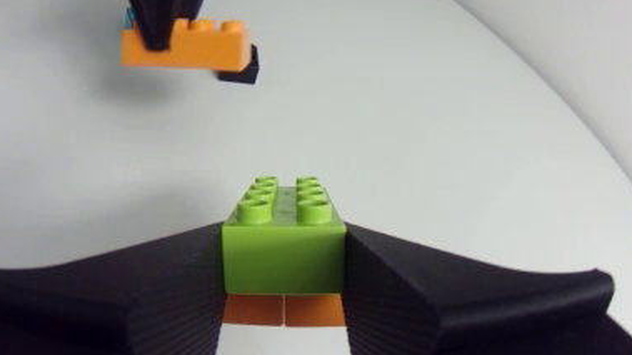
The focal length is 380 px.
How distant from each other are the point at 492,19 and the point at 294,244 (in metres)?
0.70

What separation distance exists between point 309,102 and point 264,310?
0.762 ft

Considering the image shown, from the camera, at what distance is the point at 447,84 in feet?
1.40

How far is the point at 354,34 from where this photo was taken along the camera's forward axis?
422 mm

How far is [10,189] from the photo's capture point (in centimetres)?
18.3

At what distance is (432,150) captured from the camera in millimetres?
341

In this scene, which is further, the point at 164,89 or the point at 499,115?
the point at 499,115

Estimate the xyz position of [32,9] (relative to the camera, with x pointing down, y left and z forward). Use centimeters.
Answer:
(-16.1, 28.5, 27.5)

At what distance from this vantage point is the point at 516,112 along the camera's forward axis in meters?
0.45

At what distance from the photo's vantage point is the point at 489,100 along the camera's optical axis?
44.0 cm

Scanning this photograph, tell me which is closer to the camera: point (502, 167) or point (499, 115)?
point (502, 167)

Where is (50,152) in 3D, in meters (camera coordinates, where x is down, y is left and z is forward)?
(-0.012, 0.176, 0.209)

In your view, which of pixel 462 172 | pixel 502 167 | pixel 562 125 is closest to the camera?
pixel 462 172

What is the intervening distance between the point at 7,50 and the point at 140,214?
21.0cm

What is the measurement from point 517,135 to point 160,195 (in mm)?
398

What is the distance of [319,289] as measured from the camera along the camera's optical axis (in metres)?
0.10

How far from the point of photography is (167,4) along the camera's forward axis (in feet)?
0.48
